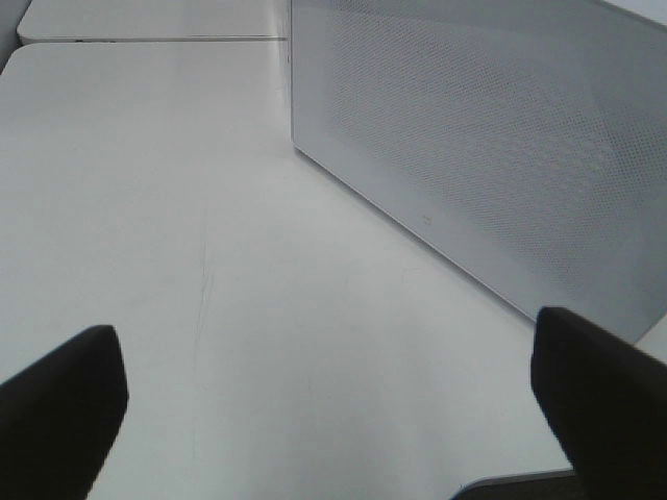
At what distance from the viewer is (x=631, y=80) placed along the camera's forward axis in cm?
27.2

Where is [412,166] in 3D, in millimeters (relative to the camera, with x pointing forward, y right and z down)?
(431, 68, -51)

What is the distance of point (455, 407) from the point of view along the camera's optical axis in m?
0.384

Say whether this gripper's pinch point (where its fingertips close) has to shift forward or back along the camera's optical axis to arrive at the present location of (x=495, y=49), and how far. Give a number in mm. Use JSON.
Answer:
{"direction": "forward", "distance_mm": 199}

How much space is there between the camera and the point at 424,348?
41.4 cm

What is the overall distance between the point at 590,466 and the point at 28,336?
1.382 feet

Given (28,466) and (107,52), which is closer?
(28,466)

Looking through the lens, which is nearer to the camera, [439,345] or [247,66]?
[439,345]

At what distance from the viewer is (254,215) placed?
49.9 cm

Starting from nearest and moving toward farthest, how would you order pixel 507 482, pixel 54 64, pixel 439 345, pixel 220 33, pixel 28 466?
pixel 28 466 → pixel 507 482 → pixel 439 345 → pixel 54 64 → pixel 220 33

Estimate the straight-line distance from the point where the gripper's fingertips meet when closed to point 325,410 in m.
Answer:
0.277

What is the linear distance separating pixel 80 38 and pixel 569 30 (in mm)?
634

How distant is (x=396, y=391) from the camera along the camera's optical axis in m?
0.390

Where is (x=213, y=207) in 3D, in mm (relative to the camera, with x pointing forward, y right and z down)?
(503, -116, -19)

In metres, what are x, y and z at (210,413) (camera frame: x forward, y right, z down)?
(0.374, -0.088, 0.134)

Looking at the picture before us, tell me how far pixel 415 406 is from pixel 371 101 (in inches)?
9.56

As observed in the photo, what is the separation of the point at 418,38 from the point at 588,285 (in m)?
0.209

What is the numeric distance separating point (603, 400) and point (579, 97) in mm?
246

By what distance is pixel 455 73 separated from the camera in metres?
0.350

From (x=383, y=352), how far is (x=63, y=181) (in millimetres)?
358

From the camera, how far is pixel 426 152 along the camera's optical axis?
410 millimetres

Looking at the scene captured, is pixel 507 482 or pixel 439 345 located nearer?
pixel 507 482

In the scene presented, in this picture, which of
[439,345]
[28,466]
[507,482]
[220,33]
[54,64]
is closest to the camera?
[28,466]

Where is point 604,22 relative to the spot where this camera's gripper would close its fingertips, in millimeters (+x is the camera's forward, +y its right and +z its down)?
(147, 141, -137)

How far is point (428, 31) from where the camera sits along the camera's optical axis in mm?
349

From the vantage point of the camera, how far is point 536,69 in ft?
1.009

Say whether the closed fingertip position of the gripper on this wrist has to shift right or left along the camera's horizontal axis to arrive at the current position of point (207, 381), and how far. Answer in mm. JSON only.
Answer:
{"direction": "left", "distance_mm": 93}
